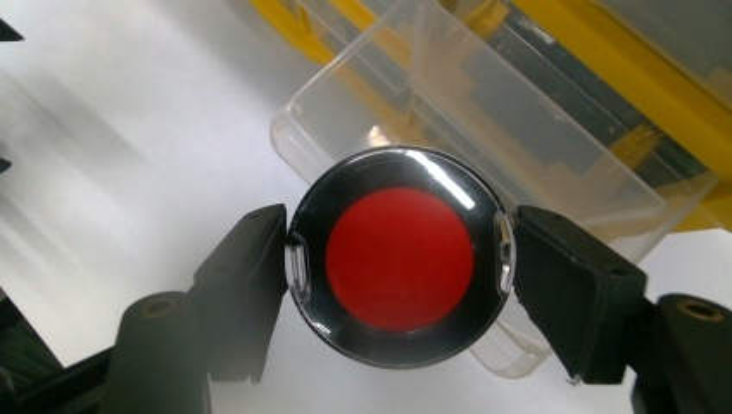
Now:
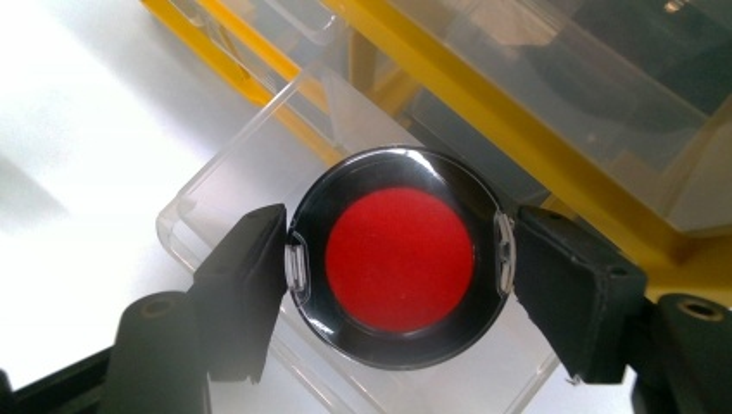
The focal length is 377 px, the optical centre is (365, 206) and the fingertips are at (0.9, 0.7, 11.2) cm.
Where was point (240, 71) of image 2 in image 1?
[302, 26]
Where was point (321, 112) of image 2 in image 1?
[392, 62]
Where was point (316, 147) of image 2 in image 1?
[373, 104]
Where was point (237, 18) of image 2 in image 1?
out of view
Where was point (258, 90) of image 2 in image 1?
[318, 46]
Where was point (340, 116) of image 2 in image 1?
[418, 59]
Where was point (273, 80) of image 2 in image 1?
[344, 29]
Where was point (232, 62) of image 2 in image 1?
[294, 17]
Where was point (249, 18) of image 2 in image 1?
out of view
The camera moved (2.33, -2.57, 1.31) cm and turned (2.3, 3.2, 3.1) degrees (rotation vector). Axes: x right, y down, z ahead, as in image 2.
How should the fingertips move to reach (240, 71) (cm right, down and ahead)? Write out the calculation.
Match in image 1: (302, 26)
Lens distortion: small
Corrected for the turn = (302, 26) rotated by (-2.3, -3.2, -3.1) degrees = (272, 46)
Shift in x = 272 - 240 = 32 px
Pixels from centre = 272 - 365 = -93 px
Depth = (focal length * move right - pixels from centre * move ahead) / shift = (377 * 2.33 - (-93) * 1.31) / 32 = (878.41 - (-121.83)) / 32 = 1000.24 / 32 = 31.3 cm
Right of the camera = (x - centre x) * depth / focal length = (240 - 365) * 31.3 / 377 = -10.4 cm
Down from the camera = (y - centre y) * depth / focal length = (71 - 206) * 31.3 / 377 = -11.2 cm
From the fingertips = (right, down, depth) - fingertips = (-10.4, -11.2, 31.3) - (0.9, 0.7, 11.2) = (-11.3, -11.9, 20.1) cm
Would the fingertips close on that exact spot? no
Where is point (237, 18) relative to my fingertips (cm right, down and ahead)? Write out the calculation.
Match in image 1: out of view, so can't triangulate
Estimated depth ~ 21.5 cm
Right of the camera ~ -7.4 cm
Down from the camera ~ -10.9 cm
From the fingertips = (right, down, depth) - fingertips = (-7.4, -10.9, 21.5) - (0.9, 0.7, 11.2) = (-8.3, -11.6, 10.3) cm
Would the fingertips close on that exact spot? no
